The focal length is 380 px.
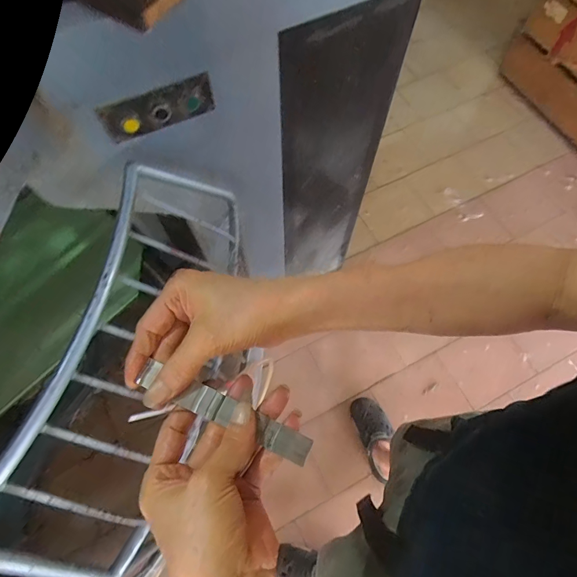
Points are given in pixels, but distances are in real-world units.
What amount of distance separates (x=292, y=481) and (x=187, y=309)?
1234mm

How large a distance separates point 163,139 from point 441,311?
22.69 inches

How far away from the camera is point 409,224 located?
1.696 meters

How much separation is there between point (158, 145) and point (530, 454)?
2.251ft

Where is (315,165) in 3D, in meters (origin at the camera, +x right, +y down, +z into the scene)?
(0.064, -0.291, 0.905)

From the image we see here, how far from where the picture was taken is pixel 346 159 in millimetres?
933

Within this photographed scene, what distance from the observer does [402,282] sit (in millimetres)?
316

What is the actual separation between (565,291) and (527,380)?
1.273 metres

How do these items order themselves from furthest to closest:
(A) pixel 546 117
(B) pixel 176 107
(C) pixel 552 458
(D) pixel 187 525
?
(A) pixel 546 117, (B) pixel 176 107, (C) pixel 552 458, (D) pixel 187 525

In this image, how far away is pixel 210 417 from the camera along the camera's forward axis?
0.283 m

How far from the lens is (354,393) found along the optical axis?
4.724 feet

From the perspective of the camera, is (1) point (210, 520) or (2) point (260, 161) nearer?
(1) point (210, 520)

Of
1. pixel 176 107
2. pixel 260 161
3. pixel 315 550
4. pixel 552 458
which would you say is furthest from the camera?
pixel 315 550

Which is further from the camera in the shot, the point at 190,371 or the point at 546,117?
the point at 546,117

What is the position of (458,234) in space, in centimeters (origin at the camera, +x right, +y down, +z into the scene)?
(75.5, -23.8, 170.2)

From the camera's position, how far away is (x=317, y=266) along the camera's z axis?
1465 mm

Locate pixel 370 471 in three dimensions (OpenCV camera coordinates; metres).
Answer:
(0.291, 0.651, 1.361)

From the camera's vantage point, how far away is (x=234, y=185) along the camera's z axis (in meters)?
0.820

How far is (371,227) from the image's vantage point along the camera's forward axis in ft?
5.537

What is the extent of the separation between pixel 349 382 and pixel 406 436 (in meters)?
0.763

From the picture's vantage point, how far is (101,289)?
19.74 inches

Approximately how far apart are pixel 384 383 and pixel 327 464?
36.1cm

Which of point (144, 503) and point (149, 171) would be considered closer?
point (144, 503)
